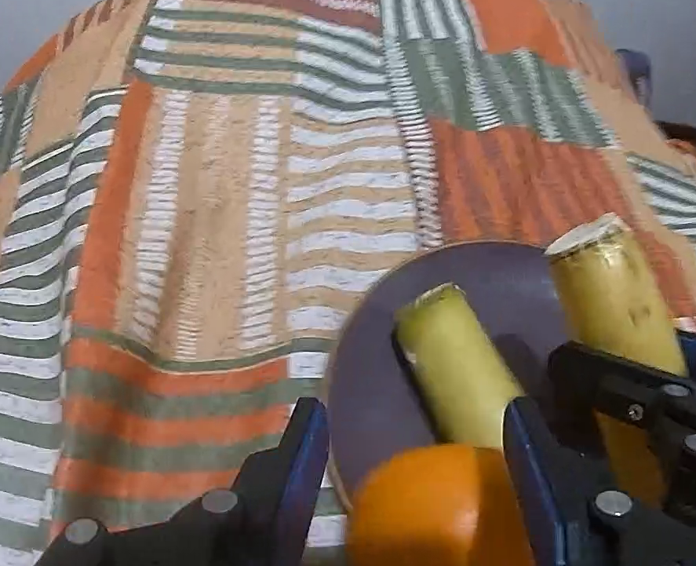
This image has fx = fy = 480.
Query: Find the distance between the spot at pixel <541, 452> and the camera. (Unit: millimeters)
Result: 90 millimeters.
Query: Give the depth of the spot at pixel <582, 151> relative to the camera. (Unit: millimeters)
Result: 360 millimeters.
Query: From the camera's point of view, which is nearer: the spot at pixel <311, 485> or the spot at pixel <374, 122>?
Result: The spot at pixel <311, 485>.
Query: For the log: distance between the spot at pixel <49, 439> and the spot at pixel <541, 452>? (Unit: millimeters)
Result: 201 millimeters.
